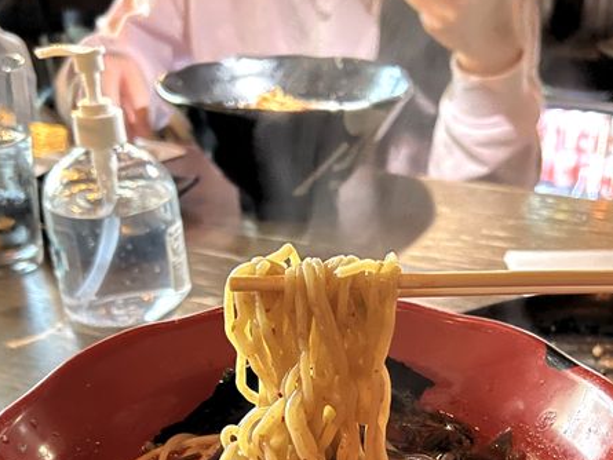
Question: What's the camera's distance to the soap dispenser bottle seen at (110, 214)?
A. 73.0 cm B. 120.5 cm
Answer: A

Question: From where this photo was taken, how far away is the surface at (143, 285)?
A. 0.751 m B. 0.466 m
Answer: A

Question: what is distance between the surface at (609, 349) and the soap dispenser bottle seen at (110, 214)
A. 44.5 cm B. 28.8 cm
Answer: B

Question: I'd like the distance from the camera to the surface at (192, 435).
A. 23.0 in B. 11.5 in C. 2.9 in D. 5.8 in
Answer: A

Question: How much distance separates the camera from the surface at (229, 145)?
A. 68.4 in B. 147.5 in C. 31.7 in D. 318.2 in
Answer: C

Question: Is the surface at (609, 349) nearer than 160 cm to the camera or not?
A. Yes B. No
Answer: A

